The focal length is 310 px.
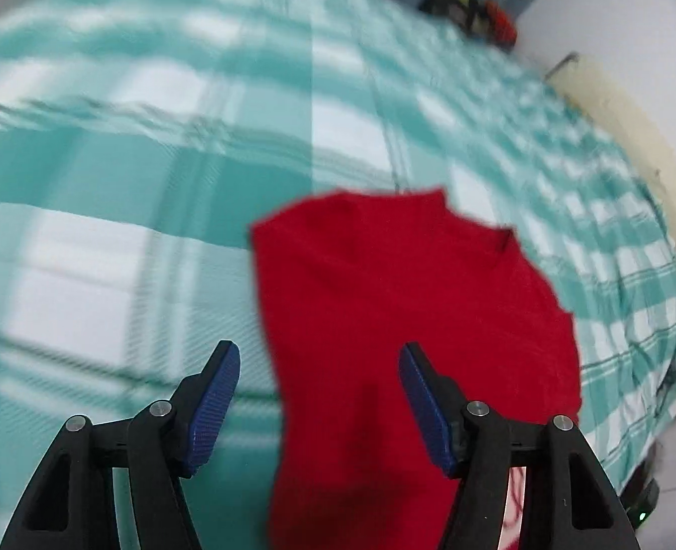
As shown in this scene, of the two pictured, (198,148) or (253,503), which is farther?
(198,148)

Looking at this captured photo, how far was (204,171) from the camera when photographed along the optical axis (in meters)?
0.18

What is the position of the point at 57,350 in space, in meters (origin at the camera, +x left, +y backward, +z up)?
(0.137, -0.102, -0.039)

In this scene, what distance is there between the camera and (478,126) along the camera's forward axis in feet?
1.69

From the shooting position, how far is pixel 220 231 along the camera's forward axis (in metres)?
0.17

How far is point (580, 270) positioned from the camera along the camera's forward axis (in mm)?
469

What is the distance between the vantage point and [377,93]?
0.34 m

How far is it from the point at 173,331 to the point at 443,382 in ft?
0.41

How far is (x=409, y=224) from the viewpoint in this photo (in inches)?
9.30

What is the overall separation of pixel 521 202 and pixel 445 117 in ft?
0.61

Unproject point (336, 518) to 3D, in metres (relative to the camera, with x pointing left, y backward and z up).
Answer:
(-0.002, -0.124, -0.125)

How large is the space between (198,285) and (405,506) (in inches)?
6.64

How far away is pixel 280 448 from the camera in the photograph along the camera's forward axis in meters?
0.14

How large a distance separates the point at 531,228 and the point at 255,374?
450 mm

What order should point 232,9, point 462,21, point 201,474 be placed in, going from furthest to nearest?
point 462,21 > point 232,9 > point 201,474

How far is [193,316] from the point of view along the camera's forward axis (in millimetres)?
145

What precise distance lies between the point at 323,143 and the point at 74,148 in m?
0.20

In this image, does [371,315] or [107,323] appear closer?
[107,323]

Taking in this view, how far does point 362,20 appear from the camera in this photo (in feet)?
1.79

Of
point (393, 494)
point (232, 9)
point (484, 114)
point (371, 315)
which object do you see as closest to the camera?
point (393, 494)

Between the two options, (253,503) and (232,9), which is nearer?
(253,503)

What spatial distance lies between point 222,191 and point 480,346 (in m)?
0.22

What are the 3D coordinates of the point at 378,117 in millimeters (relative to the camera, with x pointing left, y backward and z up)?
(-48, -313, 174)
